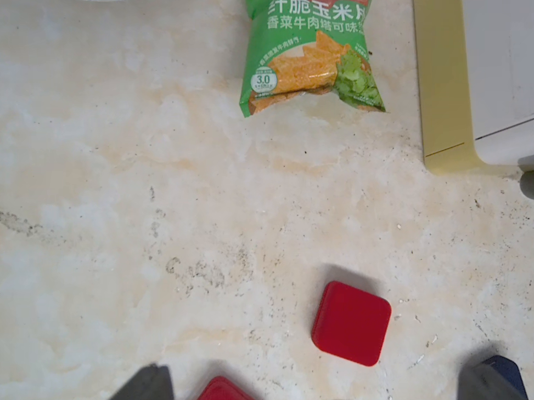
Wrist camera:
Suppose you drive the end effector forward by 200 mm. Would you still come up short of the red box near (x=352, y=321)? Reply YES or NO. NO
Do we move right or left to line up with the red box near (x=352, y=321)? right
